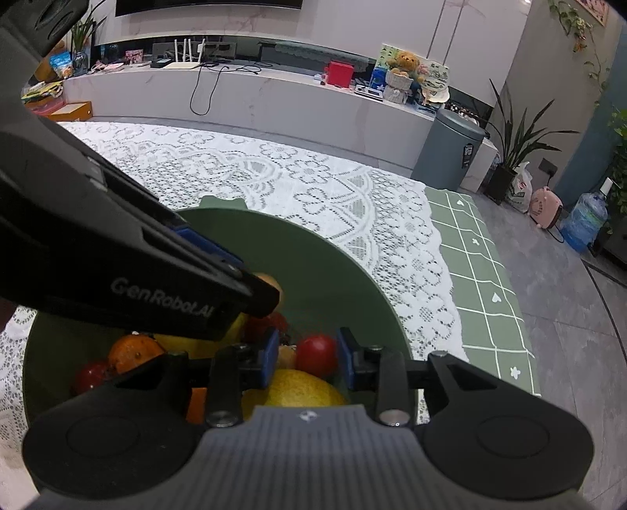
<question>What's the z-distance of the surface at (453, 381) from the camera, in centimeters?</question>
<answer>It's about 7.1 centimeters away.</answer>
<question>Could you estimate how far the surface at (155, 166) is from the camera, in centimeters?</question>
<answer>35.0 centimeters from the camera.</answer>
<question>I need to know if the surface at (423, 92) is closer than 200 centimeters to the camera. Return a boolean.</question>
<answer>True</answer>
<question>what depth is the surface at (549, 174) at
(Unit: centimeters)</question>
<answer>Depth: 149.0 centimeters.</answer>
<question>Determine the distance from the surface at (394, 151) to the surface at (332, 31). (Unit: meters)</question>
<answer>roughly 0.760 meters</answer>
